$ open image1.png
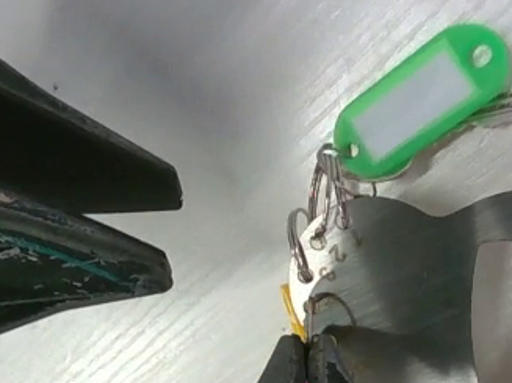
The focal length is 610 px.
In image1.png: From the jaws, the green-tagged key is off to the right as seen in the photo.
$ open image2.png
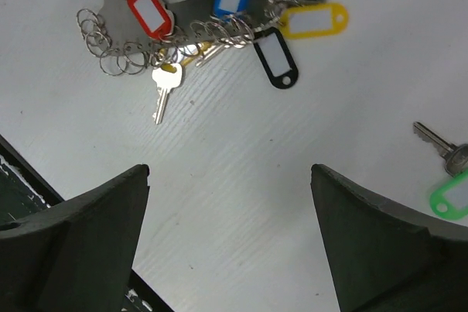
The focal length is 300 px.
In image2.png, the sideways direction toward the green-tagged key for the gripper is right.
